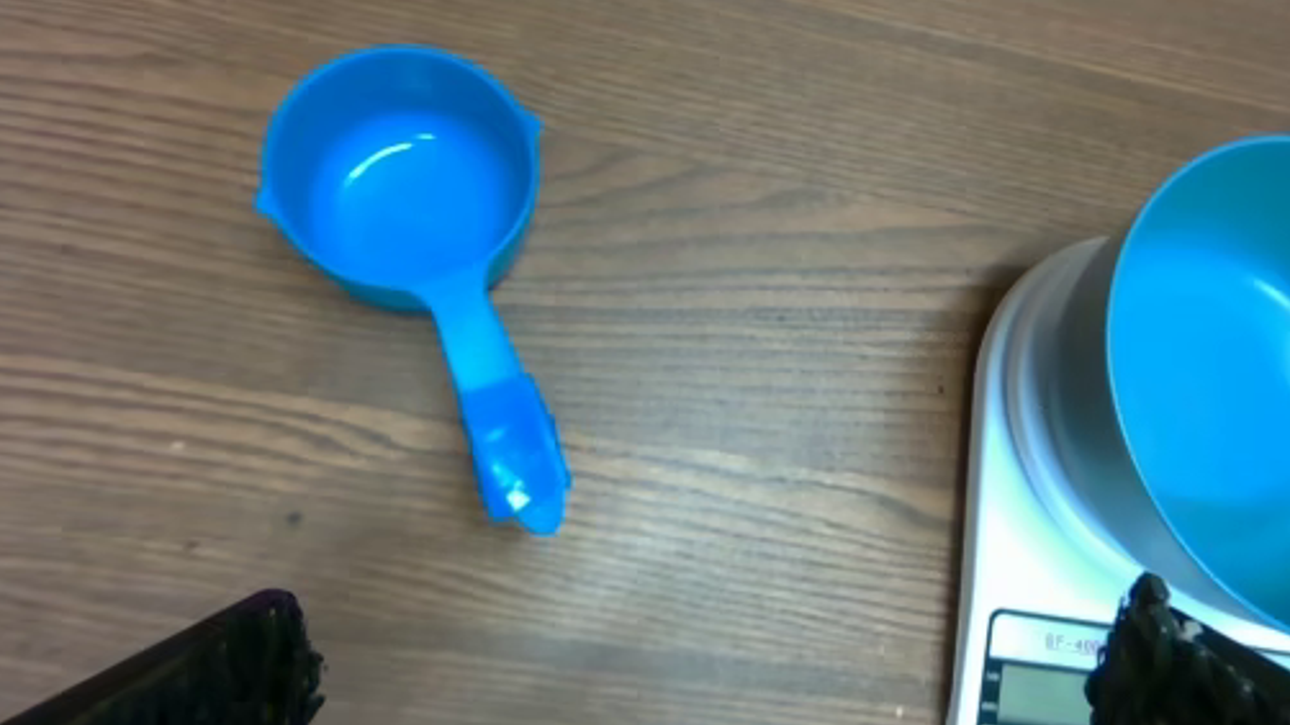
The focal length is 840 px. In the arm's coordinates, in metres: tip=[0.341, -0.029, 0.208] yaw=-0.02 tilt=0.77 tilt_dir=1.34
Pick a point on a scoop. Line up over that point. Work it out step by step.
Scoop: pixel (399, 158)
Going straight down, the gripper lands at: (593, 606)
Gap right in the image ≈ -0.083 m
Gap up in the image ≈ 0.163 m
Image right, in the arm's axes = (cos(yaw), sin(yaw)) = (cos(-0.02), sin(-0.02)) = (1.000, -0.020)
Image up, in the arm's axes = (-sin(yaw), cos(yaw)) = (0.020, 1.000)
Move = gap right × image right + gap up × image up = -0.083 × (1.000, -0.020) + 0.163 × (0.020, 1.000) = (-0.080, 0.165) m
Target = tip + move = (0.341, -0.029) + (-0.080, 0.165) = (0.261, 0.136) m
Length of the move = √((-0.080)² + 0.165²) = 0.183 m
Lined up before moving (within 0.02 m)? 0.183 ≥ 0.02, so no
